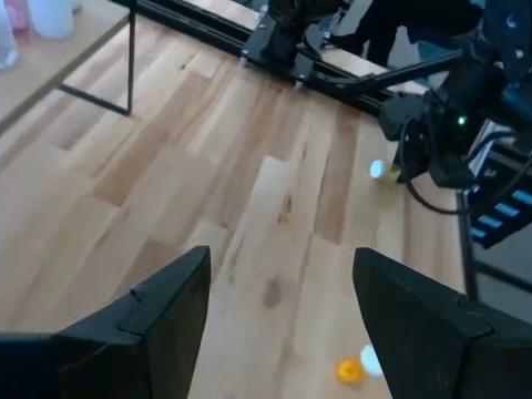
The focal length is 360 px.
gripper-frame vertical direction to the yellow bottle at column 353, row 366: down
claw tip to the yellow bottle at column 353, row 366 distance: 12 in
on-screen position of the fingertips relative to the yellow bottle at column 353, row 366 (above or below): above
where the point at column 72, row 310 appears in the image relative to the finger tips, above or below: below
